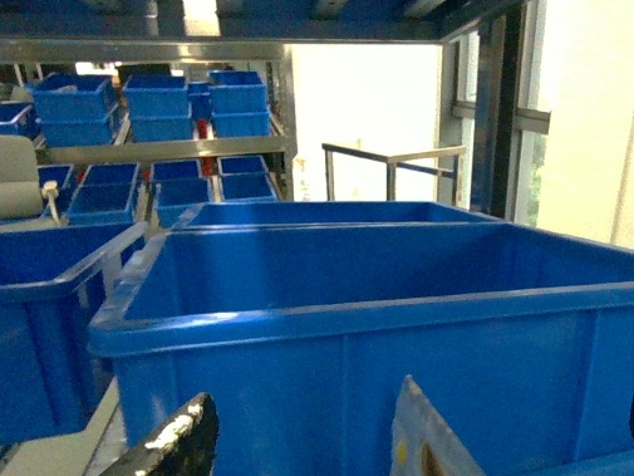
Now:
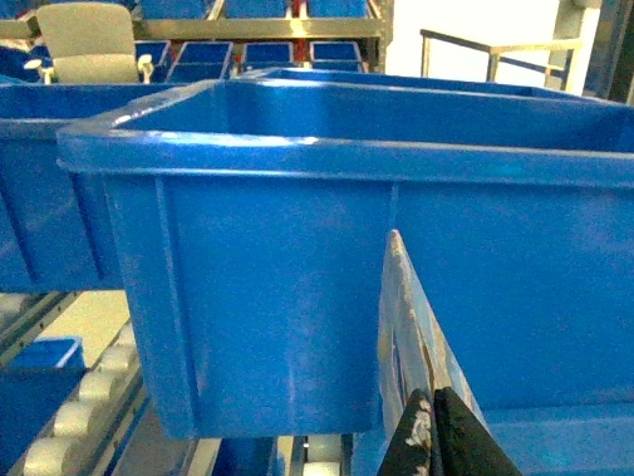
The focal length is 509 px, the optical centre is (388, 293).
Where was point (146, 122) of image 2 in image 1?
[139, 304]
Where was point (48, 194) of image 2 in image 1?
[4, 351]
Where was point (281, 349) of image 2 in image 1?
[264, 473]
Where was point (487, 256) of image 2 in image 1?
[417, 378]
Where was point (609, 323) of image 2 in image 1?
[513, 413]
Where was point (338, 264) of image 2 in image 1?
[306, 399]
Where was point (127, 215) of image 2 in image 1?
[139, 384]
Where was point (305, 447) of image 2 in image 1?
out of view
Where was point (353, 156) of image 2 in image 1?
[314, 322]
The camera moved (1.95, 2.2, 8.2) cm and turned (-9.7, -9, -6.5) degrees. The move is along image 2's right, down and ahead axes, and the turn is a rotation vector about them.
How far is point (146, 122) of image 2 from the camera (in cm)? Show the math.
Same point in image 1: (139, 304)
Lens distortion: small
With the camera's turn undone = (139, 304) rotated by (9.7, 9, 6.5) degrees = (234, 197)
Disparity in x = 234 - 146 = 88 px
Pixels from centre = 234 - 388 = -154 px
Depth = (focal length * move right - pixels from centre * move ahead) / disparity = (509 * 1.95 - (-154) * 8.2) / 88 = (992.55 - (-1262.8)) / 88 = 2255.35 / 88 = 25.6 cm
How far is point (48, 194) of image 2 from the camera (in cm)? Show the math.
Same point in image 1: (4, 351)
Lens distortion: small
With the camera's turn undone = (4, 351) rotated by (9.7, 9, 6.5) degrees = (117, 228)
Disparity in x = 117 - 48 = 69 px
Pixels from centre = 117 - 388 = -271 px
Depth = (focal length * move right - pixels from centre * move ahead) / disparity = (509 * 1.95 - (-271) * 8.2) / 69 = (992.55 - (-2222.2)) / 69 = 3214.75 / 69 = 46.6 cm
